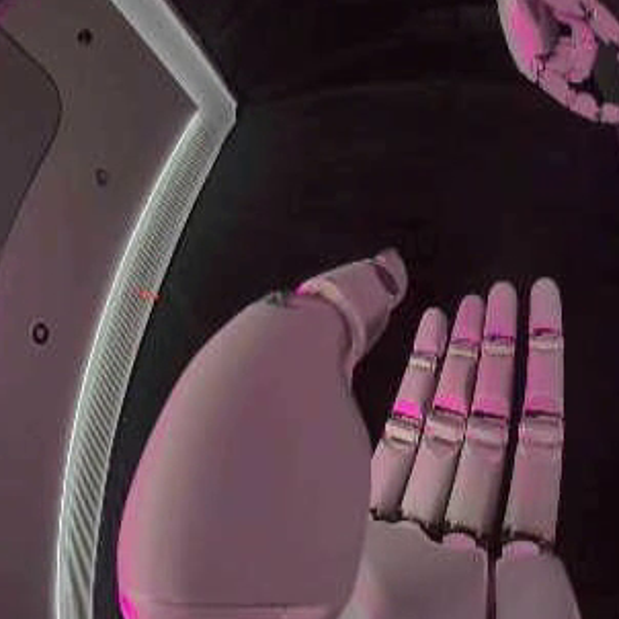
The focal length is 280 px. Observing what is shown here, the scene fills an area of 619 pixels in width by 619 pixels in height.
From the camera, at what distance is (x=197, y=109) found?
1.43 m

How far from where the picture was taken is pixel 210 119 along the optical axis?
1452 millimetres

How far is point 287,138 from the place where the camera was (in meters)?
1.13

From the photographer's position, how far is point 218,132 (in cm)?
145.0

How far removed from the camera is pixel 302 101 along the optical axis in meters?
1.21

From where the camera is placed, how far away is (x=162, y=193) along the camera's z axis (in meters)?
1.29

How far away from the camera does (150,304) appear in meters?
1.17

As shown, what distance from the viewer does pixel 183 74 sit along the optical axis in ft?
4.17

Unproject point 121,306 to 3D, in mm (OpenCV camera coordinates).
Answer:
(-865, -36, 1142)

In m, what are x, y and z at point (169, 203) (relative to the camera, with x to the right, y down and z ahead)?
(-0.704, -0.436, 1.297)

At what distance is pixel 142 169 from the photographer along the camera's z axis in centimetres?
123.7

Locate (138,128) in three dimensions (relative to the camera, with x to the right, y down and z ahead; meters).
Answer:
(-0.859, -0.744, 1.178)
